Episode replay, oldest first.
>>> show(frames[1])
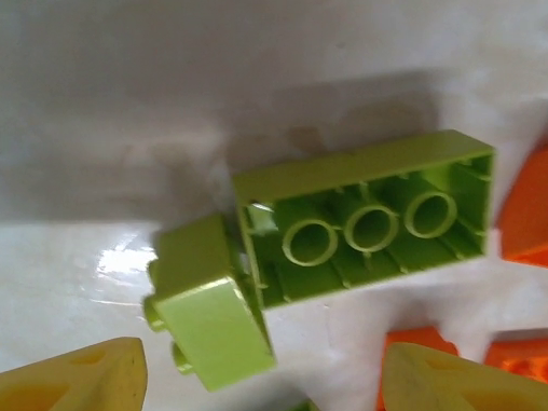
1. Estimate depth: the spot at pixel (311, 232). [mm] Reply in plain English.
The spot at pixel (311, 232) has a depth from the camera of 110 mm.
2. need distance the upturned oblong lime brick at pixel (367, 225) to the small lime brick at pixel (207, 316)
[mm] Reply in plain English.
The estimated distance from the small lime brick at pixel (207, 316) to the upturned oblong lime brick at pixel (367, 225) is 47 mm.
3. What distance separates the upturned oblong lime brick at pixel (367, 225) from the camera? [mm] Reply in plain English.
The distance from the camera to the upturned oblong lime brick at pixel (367, 225) is 112 mm.
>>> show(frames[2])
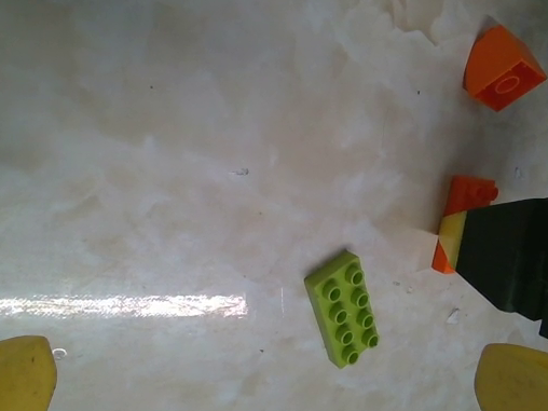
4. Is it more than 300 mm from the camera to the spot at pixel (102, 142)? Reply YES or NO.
NO
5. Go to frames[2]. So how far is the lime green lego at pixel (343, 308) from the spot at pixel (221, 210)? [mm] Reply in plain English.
The distance from the lime green lego at pixel (343, 308) to the spot at pixel (221, 210) is 89 mm.
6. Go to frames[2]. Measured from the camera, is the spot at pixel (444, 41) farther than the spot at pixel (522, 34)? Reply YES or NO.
NO
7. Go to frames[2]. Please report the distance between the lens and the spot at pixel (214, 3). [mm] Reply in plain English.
The spot at pixel (214, 3) has a depth from the camera of 164 mm.
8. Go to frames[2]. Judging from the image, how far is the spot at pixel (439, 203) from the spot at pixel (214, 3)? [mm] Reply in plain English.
A string stretched from the spot at pixel (439, 203) to the spot at pixel (214, 3) would measure 184 mm.
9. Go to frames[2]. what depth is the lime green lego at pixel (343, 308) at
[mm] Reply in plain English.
The photo places the lime green lego at pixel (343, 308) at a depth of 227 mm.
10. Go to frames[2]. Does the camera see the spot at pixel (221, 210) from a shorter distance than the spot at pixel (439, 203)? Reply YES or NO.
YES
